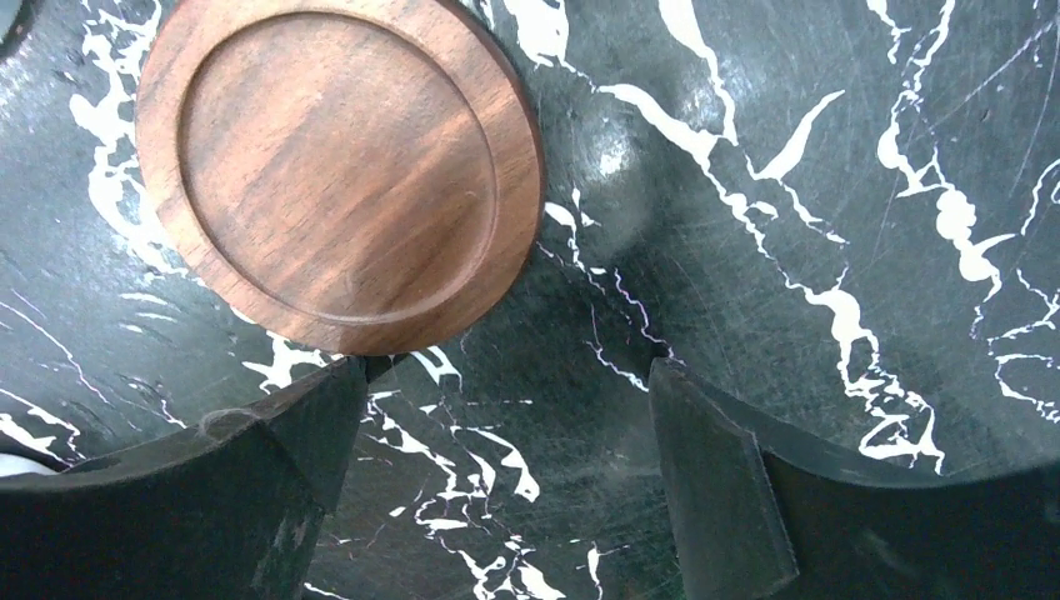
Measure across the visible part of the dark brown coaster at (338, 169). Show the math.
Actual size ≈ 9.0 cm
Edge pixels: (143, 178), (541, 178)
Size in the image = 541 - 143 = 398 px
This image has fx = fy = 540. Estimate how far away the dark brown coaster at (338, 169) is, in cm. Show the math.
Depth = focal length · actual size / size in the image = 540 · 9.0 / 398 = 12.2 cm
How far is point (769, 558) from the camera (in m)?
0.076
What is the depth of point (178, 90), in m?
0.112
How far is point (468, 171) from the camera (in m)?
0.121
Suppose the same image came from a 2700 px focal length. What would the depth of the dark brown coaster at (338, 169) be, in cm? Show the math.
Depth = focal length · actual size / size in the image = 2700 · 9.0 / 398 = 61.1 cm
